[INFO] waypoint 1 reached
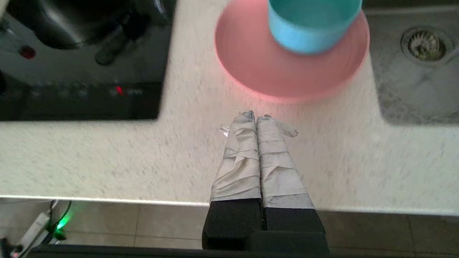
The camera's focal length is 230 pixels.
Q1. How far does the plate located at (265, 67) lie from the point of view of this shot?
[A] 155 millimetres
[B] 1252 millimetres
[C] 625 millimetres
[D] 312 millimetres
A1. D

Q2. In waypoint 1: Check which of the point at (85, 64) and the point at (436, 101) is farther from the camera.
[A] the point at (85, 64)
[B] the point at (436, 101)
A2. A

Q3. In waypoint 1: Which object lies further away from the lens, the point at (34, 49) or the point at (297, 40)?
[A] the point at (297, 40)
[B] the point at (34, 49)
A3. B

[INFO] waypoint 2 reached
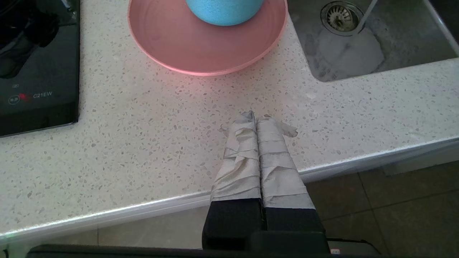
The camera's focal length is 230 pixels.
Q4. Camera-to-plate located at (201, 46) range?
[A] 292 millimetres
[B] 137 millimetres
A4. A

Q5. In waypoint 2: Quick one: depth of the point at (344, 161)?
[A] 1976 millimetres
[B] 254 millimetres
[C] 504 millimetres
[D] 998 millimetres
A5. B

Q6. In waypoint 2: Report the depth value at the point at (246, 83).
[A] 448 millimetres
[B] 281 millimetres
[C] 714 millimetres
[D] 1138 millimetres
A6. B

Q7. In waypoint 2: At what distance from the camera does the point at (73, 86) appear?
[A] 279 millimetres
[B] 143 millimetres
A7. A

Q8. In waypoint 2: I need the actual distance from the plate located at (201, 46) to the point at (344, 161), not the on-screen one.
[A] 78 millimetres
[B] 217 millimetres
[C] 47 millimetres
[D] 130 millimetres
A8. B

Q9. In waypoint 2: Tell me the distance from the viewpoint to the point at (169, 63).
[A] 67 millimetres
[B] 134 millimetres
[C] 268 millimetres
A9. C

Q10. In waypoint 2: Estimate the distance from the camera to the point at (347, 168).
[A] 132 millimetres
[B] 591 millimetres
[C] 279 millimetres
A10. C

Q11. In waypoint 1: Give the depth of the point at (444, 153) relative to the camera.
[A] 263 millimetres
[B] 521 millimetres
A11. A

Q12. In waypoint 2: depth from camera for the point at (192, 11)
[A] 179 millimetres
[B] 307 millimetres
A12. B

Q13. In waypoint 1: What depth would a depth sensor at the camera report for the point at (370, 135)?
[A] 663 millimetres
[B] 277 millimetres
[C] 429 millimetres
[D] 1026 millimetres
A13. B

